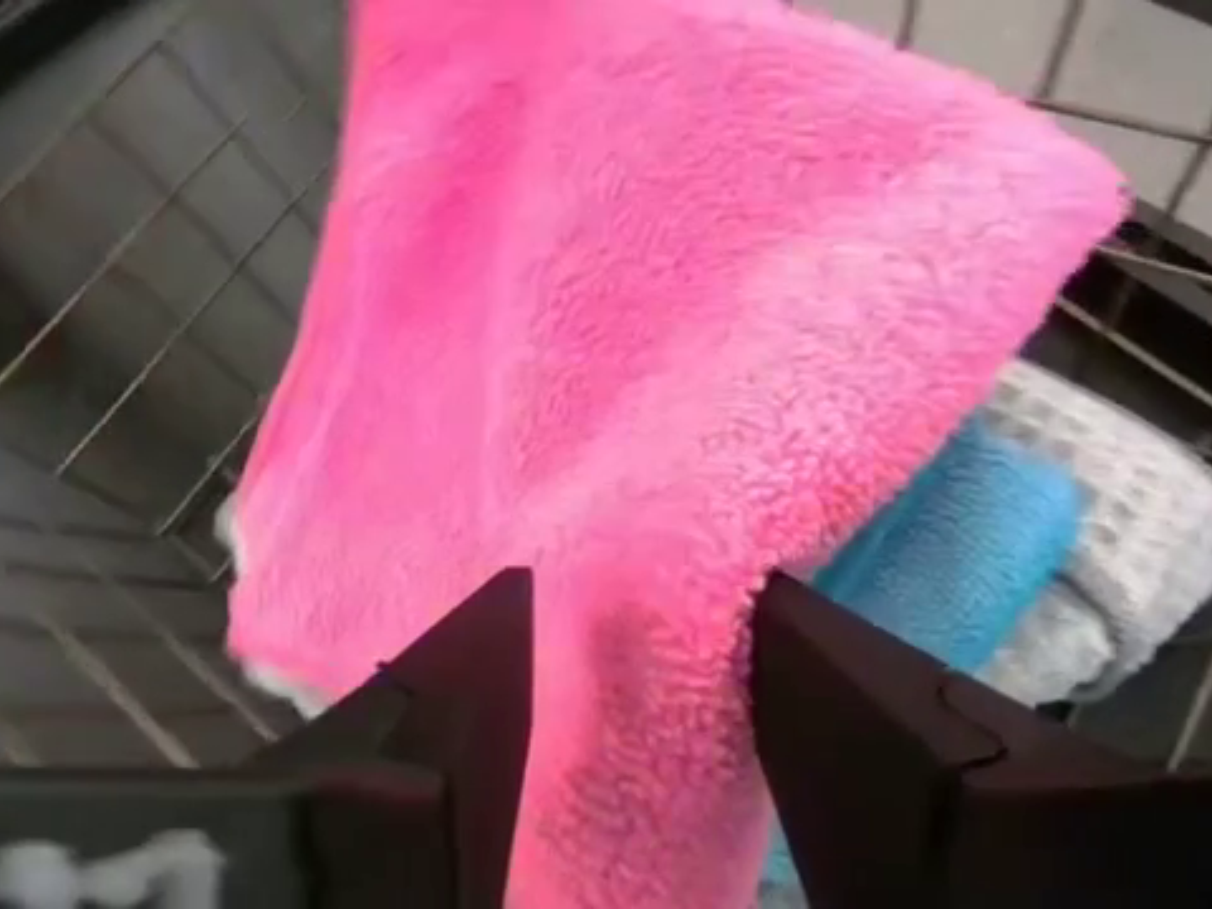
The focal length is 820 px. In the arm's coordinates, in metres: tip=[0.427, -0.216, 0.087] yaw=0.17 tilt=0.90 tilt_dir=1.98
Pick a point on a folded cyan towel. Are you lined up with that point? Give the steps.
Folded cyan towel: at (955, 561)
Going straight down, the gripper lands at: (631, 599)
Error right in the image: about 0.047 m
Error up in the image: about 0.012 m
Image right, in the arm's axes = (cos(yaw), sin(yaw)) = (cos(0.17), sin(0.17)) = (0.986, 0.169)
Image up, in the arm's axes = (-sin(yaw), cos(yaw)) = (-0.169, 0.986)
Move = error right * image right + error up * image up = 0.047 * (0.986, 0.169) + 0.012 * (-0.169, 0.986) = (0.044, 0.020) m
Goal = tip + move = (0.427, -0.216) + (0.044, 0.020) = (0.471, -0.196) m
Length of the move = sqrt(0.044^2 + 0.020^2) = 0.048 m
Lined up (within 0.02 m)? 0.048 >= 0.02, so no
